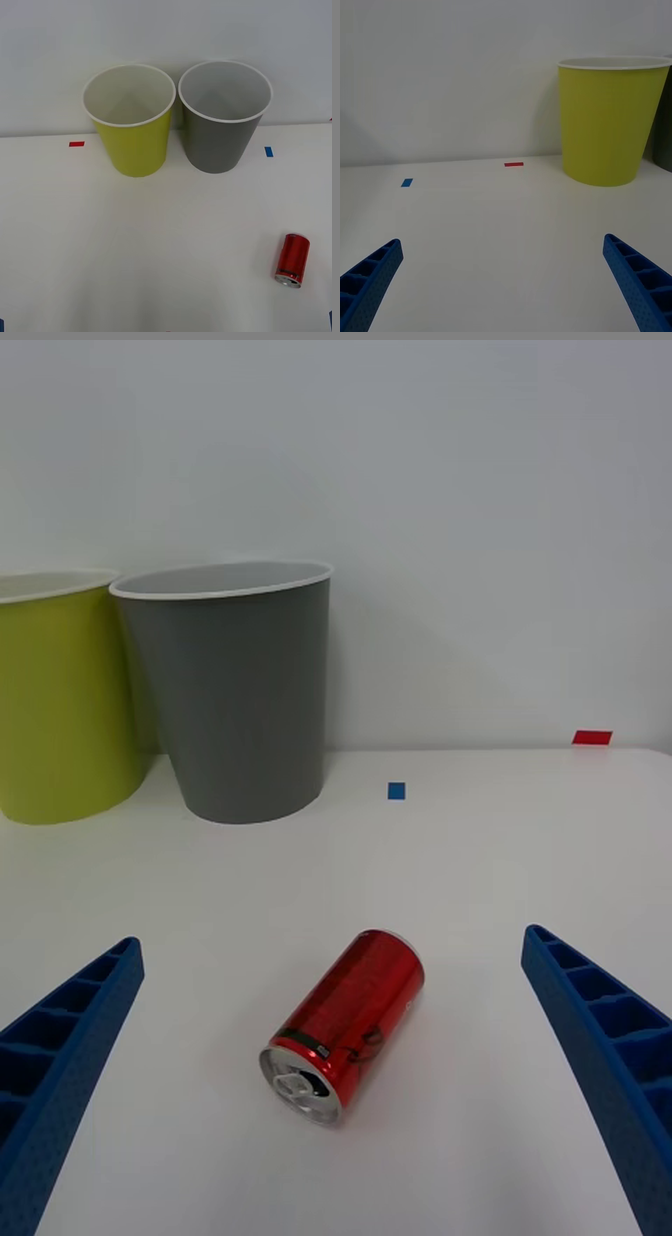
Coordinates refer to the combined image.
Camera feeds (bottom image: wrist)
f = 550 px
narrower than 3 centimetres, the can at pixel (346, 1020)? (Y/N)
N
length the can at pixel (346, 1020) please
It comes to about 11.3 centimetres.
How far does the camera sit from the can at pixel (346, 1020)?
I'd estimate 29.4 centimetres.
